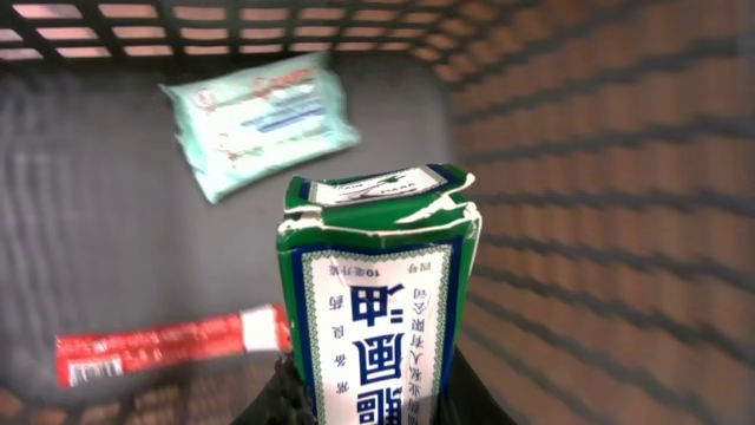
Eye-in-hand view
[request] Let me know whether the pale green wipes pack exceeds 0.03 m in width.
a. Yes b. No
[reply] a
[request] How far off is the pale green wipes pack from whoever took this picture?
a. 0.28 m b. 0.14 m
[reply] a
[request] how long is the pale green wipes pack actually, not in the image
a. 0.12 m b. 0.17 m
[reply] a
